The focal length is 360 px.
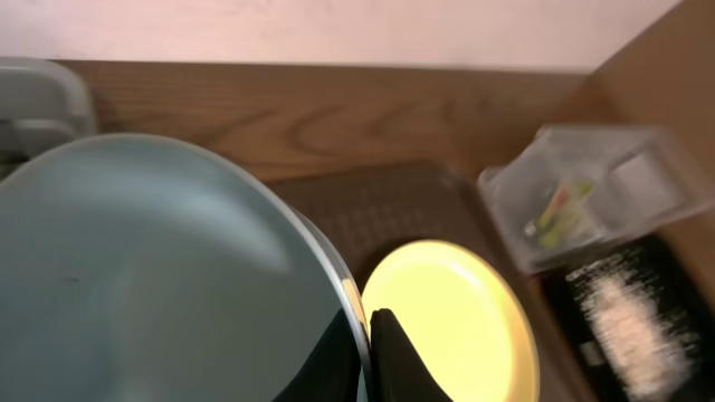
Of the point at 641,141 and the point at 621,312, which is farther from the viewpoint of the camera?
the point at 641,141

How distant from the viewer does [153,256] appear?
13.2 centimetres

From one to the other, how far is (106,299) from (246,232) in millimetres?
59

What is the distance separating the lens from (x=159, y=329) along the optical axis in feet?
0.439

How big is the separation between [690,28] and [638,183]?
0.396 metres

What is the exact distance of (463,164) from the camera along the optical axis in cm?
47.4

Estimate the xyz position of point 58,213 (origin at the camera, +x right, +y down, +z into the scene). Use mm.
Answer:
(-98, 4, 117)

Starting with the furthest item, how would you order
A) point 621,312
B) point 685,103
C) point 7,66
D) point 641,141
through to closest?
1. point 685,103
2. point 641,141
3. point 621,312
4. point 7,66

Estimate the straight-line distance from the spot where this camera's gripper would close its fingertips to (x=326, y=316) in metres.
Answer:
0.026

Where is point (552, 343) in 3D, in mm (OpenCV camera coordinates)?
(206, 152, 387)

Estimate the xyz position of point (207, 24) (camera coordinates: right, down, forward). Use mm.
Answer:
(-144, -167, 338)

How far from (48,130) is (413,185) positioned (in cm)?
32.0

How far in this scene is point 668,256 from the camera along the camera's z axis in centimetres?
51.7

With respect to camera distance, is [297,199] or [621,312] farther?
[621,312]

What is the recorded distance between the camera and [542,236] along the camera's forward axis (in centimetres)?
43.9

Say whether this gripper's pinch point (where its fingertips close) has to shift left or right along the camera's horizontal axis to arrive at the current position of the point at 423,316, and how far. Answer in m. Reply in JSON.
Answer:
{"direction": "right", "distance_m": 0.060}

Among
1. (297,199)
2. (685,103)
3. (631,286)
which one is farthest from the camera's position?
(685,103)

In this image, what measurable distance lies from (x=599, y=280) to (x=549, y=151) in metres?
0.214

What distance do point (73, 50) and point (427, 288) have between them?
0.382 metres

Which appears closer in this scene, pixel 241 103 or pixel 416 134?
pixel 241 103

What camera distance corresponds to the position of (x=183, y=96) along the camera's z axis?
0.347m

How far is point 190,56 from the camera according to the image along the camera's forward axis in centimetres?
36.3

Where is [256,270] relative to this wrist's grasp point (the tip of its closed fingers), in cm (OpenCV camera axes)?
(-3.6, -0.9, 3.3)

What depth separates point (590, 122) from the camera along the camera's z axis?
703 millimetres

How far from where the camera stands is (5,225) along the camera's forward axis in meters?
0.110

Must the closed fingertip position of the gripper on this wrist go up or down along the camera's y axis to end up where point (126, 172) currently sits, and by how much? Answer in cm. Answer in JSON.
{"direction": "up", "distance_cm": 4.3}

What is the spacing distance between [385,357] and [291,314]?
6.4 cm
